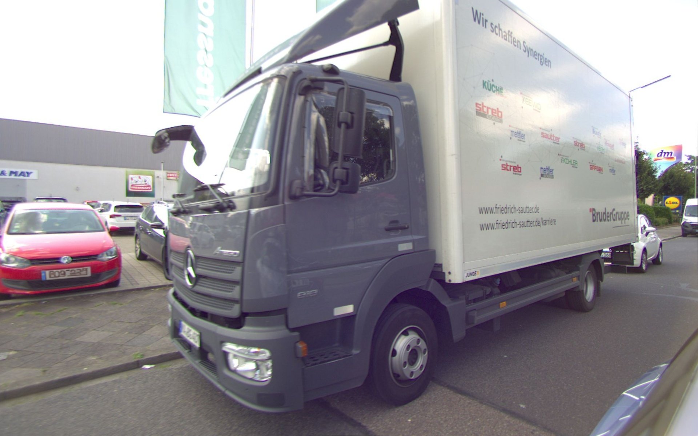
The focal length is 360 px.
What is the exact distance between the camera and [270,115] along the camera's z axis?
3.16 metres

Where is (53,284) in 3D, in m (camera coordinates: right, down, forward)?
(-4.38, 1.02, 5.43)

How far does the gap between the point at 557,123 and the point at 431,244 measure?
2627mm

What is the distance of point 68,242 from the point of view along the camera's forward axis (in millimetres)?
5792

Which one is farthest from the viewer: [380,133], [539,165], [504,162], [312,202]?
[539,165]

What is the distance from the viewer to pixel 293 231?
2224mm

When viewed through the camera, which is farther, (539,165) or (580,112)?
(580,112)

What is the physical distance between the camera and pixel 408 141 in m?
2.92

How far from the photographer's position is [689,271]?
29.1 ft

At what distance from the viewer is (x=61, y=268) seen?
5443 millimetres

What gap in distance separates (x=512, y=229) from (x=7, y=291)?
7062mm

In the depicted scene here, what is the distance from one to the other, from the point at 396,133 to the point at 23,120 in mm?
62312

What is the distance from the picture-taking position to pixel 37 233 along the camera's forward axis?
5.84m

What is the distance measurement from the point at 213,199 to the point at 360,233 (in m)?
1.05

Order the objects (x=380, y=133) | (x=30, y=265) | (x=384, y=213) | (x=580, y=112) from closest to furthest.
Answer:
(x=384, y=213), (x=380, y=133), (x=580, y=112), (x=30, y=265)

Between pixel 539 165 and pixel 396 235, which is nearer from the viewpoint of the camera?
pixel 396 235

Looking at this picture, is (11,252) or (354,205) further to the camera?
(11,252)

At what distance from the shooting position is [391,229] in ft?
9.02

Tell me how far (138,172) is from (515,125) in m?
62.3

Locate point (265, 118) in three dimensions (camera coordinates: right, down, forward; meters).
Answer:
(-0.71, -0.82, 3.26)

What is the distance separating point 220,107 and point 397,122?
148 centimetres

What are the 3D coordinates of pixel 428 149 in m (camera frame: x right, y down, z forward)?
(0.76, -0.56, 3.26)

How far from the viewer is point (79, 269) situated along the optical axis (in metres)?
5.60
